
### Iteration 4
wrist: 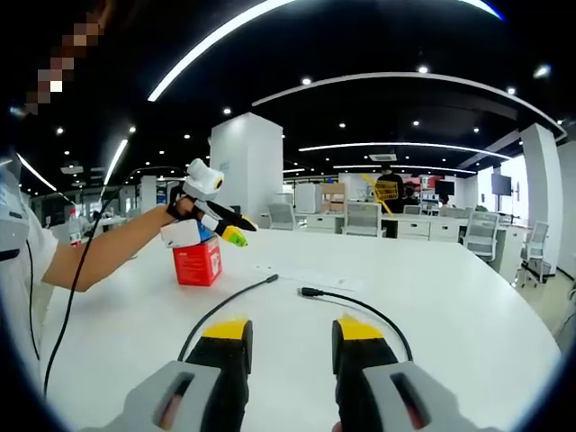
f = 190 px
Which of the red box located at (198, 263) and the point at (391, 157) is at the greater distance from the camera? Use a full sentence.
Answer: For the red box located at (198, 263) versus the point at (391, 157), the deeper object is the point at (391, 157).
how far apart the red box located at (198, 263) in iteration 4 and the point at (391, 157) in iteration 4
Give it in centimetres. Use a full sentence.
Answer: Measured in 3D, the distance from the red box located at (198, 263) in iteration 4 to the point at (391, 157) in iteration 4 is 597.8 centimetres.

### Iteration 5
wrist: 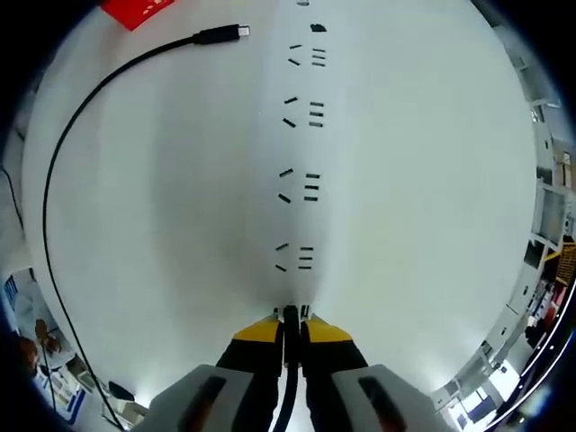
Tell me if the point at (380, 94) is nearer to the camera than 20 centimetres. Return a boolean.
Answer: True

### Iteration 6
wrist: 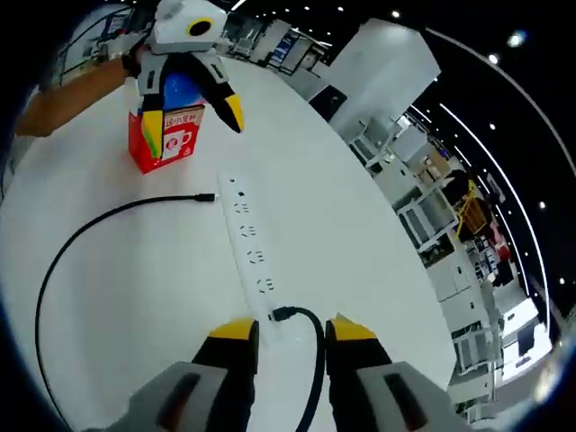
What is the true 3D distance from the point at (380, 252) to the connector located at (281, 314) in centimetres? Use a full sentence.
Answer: In the real scene, the point at (380, 252) and the connector located at (281, 314) are separated by 32.6 centimetres, point to point.
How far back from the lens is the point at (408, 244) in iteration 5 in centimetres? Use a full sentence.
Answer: The range from the camera to the point at (408, 244) in iteration 5 is 11.9 centimetres.
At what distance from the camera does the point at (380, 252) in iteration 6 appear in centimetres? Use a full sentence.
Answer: The point at (380, 252) in iteration 6 appears at a camera distance of 43.8 centimetres.
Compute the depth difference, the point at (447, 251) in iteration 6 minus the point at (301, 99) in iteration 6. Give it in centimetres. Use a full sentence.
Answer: Measured from the camera, the point at (447, 251) in iteration 6 sits behind the point at (301, 99) in iteration 6 by 42.5 centimetres.
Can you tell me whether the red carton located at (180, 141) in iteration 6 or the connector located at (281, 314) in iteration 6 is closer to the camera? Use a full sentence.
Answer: Depth-wise, of the red carton located at (180, 141) in iteration 6 and the connector located at (281, 314) in iteration 6, the nearer is the connector.
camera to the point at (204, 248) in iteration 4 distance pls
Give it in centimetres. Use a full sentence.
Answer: The camera depth at the point at (204, 248) in iteration 4 is 37.9 centimetres.
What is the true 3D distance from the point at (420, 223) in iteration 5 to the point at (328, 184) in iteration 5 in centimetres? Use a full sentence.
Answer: The straight-line distance between the point at (420, 223) in iteration 5 and the point at (328, 184) in iteration 5 is 7.8 centimetres.
